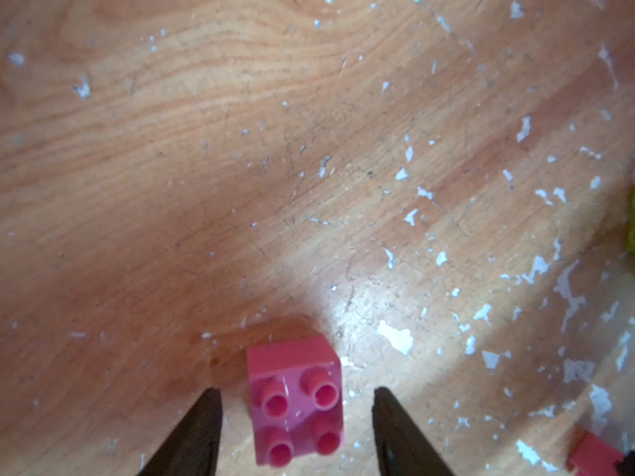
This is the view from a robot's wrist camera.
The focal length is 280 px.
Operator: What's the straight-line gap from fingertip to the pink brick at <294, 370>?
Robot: Approx. 1.2 centimetres
